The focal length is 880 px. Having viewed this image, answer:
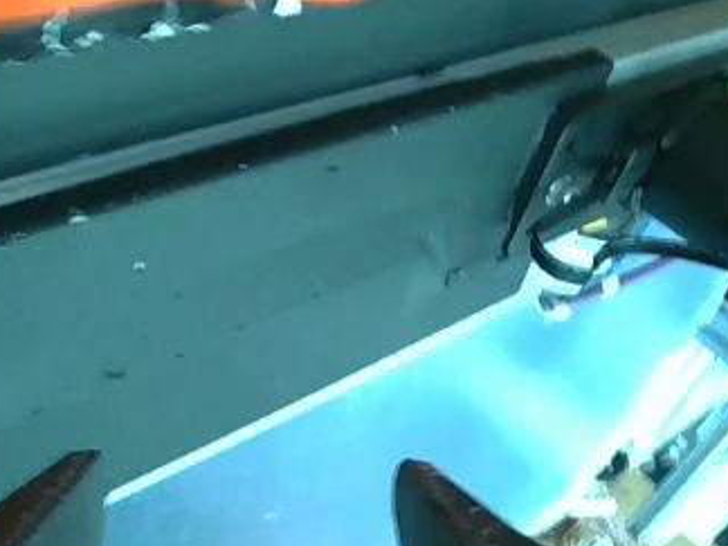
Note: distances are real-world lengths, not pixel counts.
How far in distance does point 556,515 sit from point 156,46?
704mm

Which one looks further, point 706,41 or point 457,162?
point 706,41

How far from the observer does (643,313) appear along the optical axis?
594 mm

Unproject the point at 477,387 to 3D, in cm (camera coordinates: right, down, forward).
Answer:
(5.9, 6.2, 47.2)

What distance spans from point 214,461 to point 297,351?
0.055 m

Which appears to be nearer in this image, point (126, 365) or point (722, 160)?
point (126, 365)

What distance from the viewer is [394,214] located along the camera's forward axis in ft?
1.015

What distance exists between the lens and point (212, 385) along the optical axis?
294mm

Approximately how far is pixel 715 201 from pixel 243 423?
8.41 inches

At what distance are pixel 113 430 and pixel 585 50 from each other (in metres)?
0.224

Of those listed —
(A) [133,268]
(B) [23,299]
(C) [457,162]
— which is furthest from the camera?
(C) [457,162]

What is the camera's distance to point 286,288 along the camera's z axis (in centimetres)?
29.1

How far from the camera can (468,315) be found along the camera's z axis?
0.405 meters

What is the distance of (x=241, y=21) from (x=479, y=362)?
27.0 cm

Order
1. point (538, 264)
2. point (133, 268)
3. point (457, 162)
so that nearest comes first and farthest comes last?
point (133, 268)
point (457, 162)
point (538, 264)

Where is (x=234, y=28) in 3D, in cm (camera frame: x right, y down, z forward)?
(-3.3, -6.0, 22.2)

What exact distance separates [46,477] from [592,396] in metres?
0.554

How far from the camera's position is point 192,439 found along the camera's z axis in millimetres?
307

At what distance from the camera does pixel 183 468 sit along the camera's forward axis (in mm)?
315

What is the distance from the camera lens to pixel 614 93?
14.19 inches

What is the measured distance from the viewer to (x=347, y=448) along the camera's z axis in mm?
405

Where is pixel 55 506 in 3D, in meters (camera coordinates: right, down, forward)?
(-0.040, 0.030, 0.106)

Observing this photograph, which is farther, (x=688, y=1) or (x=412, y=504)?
(x=688, y=1)
